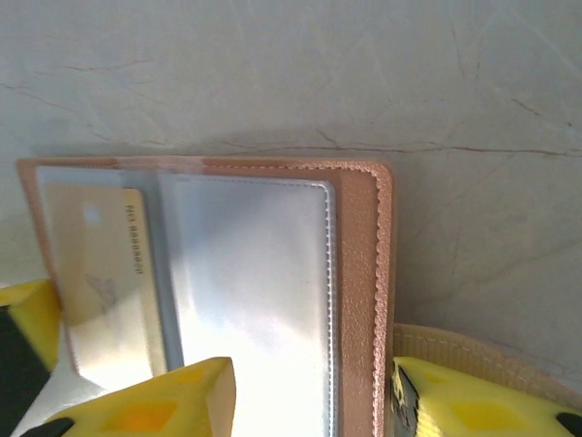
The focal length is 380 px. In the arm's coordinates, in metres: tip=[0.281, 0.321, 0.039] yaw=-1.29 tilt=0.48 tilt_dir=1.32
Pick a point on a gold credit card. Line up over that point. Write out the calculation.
Gold credit card: pixel (98, 263)
Where the gripper would land: (332, 349)
Gap right in the image ≈ -0.098 m
Gap up in the image ≈ 0.013 m
Image right, in the arm's axes = (cos(yaw), sin(yaw)) = (cos(-1.29), sin(-1.29)) = (0.277, -0.961)
Image up, in the arm's axes = (-sin(yaw), cos(yaw)) = (0.961, 0.277)
Move = gap right * image right + gap up * image up = -0.098 * (0.277, -0.961) + 0.013 * (0.961, 0.277) = (-0.015, 0.098) m
New position = tip + move = (0.281, 0.321) + (-0.015, 0.098) = (0.266, 0.419) m
Length of the move = sqrt((-0.015)^2 + 0.098^2) = 0.099 m
Lined up already (within 0.02 m)? 0.099 >= 0.02, so no
